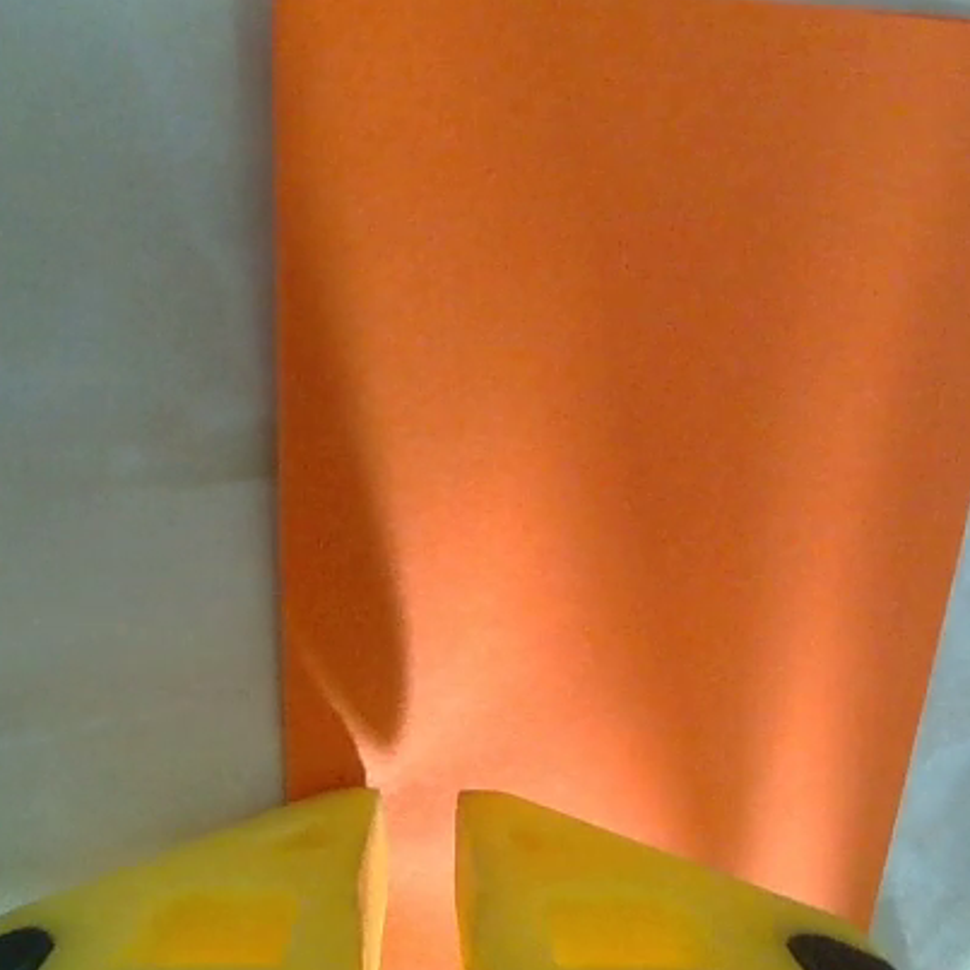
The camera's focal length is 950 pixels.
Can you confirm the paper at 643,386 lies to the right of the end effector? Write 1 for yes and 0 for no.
1

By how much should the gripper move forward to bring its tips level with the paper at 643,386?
approximately 1.7 centimetres

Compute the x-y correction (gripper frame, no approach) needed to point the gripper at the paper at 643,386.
2.2 centimetres to the right, 4.1 centimetres up

